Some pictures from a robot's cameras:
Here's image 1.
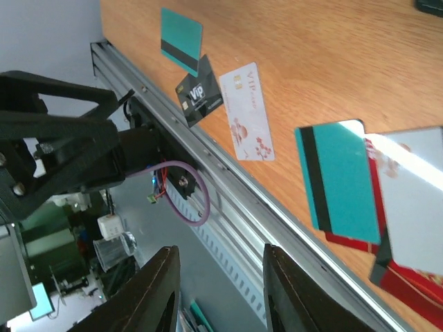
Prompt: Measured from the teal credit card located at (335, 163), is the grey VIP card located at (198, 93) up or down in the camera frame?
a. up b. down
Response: a

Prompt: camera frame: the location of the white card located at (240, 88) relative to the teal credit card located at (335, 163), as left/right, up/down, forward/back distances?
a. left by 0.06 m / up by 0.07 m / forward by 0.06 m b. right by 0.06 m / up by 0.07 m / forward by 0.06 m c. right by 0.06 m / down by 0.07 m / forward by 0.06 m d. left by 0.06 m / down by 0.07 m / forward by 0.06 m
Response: a

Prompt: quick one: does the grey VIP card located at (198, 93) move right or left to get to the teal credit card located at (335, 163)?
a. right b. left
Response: a

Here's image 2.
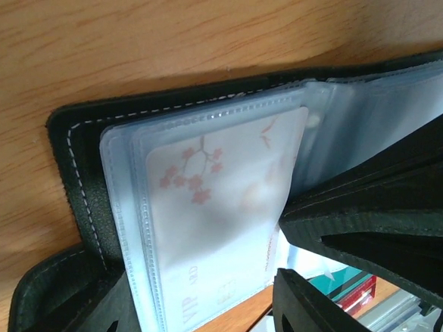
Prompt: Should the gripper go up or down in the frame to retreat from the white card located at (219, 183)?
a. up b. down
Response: b

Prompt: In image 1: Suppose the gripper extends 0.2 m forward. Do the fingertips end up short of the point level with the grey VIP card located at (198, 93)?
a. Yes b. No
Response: a

